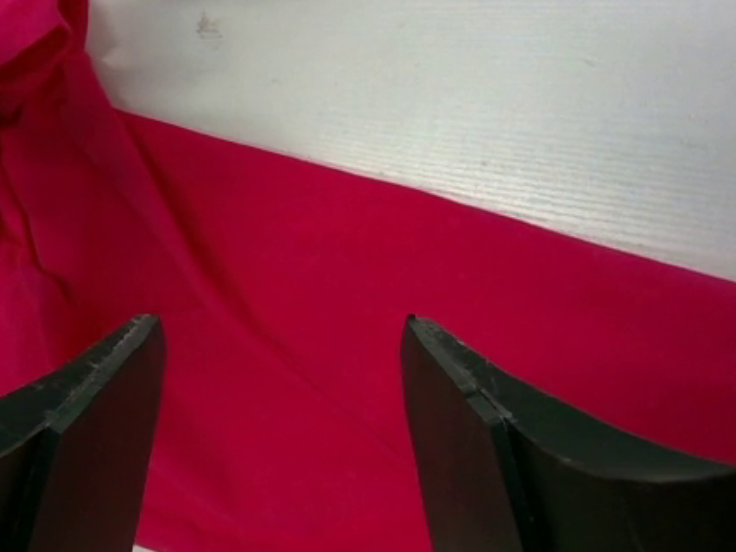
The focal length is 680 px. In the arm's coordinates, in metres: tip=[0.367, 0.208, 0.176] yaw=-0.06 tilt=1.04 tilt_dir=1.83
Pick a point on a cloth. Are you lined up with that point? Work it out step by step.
Cloth: at (281, 268)
Going straight down, the gripper lands at: (468, 316)
Error right in the picture ≈ -0.092 m
Error up in the picture ≈ 0.025 m
Picture right, in the arm's axes = (cos(yaw), sin(yaw)) = (cos(-0.06), sin(-0.06)) = (0.998, -0.060)
Picture up, in the arm's axes = (-sin(yaw), cos(yaw)) = (0.060, 0.998)
Move = error right * picture right + error up * picture up = -0.092 * (0.998, -0.060) + 0.025 * (0.060, 0.998) = (-0.090, 0.030) m
New position = tip + move = (0.367, 0.208) + (-0.090, 0.030) = (0.277, 0.238) m
Distance to move = sqrt((-0.090)^2 + 0.030^2) = 0.095 m
Lined up (within 0.02 m)? 0.095 >= 0.02, so no
